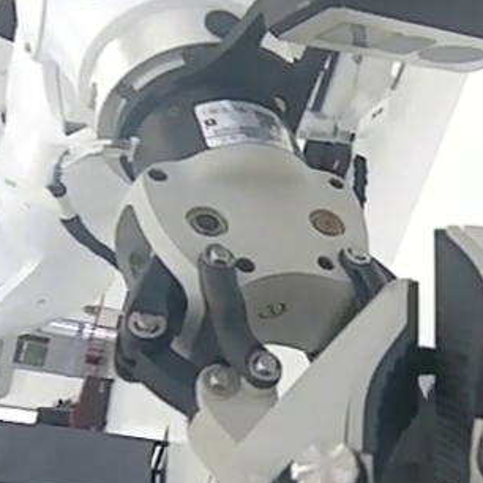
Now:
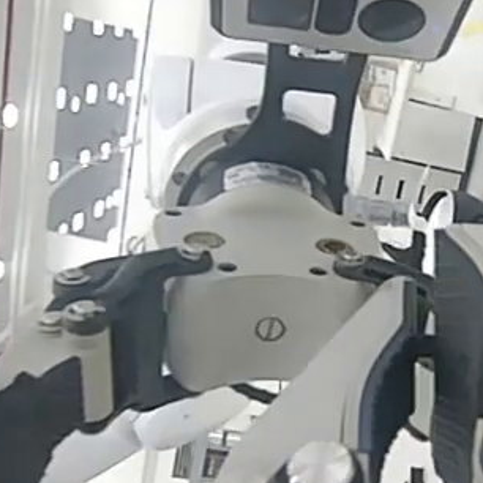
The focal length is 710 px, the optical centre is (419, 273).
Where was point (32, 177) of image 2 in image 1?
out of view
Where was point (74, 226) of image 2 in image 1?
out of view
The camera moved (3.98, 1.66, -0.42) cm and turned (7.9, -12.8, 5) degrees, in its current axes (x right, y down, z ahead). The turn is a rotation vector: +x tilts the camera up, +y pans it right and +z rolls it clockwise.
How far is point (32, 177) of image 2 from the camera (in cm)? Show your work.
Match in image 1: out of view, so can't triangulate
Depth ≈ 833.2 cm
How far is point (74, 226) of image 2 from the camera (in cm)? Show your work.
Match in image 1: out of view, so can't triangulate
Depth ≈ 853.5 cm
